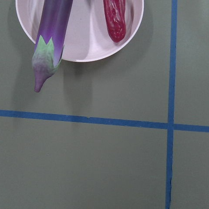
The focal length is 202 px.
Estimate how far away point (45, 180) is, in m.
0.308
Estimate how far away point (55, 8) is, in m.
0.279
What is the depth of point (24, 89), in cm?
32.1
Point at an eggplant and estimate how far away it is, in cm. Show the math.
Pixel: (55, 25)
Endpoints: (36, 42), (63, 47)
Size in the image = sqrt((63 - 36)**2 + (47 - 42)**2) = 27 px
True size ~ 3.6 cm
Distance from the camera = focal length * true size / size in the image = 202 * 3.6 / 27 = 26.9 cm
